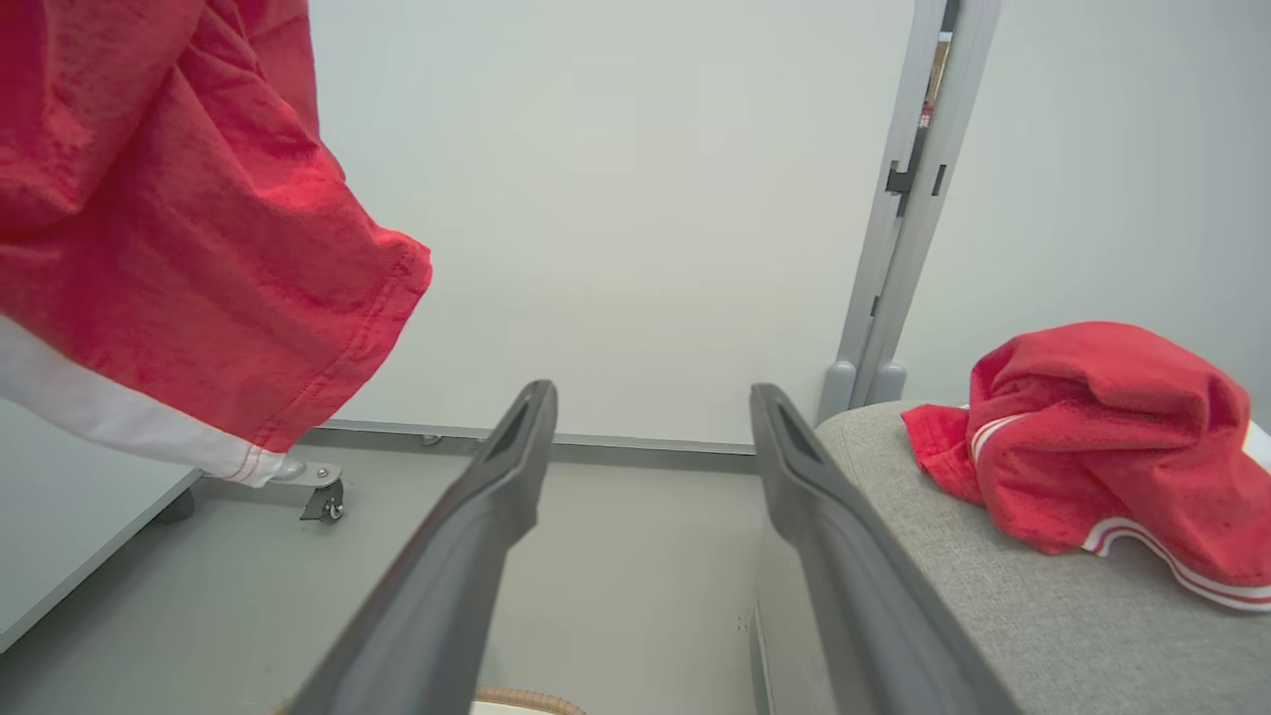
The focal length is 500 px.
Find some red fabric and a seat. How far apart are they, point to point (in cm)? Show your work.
Red fabric: at (1118, 445), depth: about 24.2 cm
Seat: at (1100, 642), depth: about 23.0 cm
Offset across the image: about 9.6 cm
Depth offset = 24.2 - 23.0 = 1.2 cm
Distance = sqrt(offset across the image^2 + depth offset^2) = sqrt(9.6^2 + 1.2^2) = 9.7 cm
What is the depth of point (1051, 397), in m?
0.28
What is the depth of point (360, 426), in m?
0.83
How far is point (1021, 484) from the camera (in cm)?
28.0
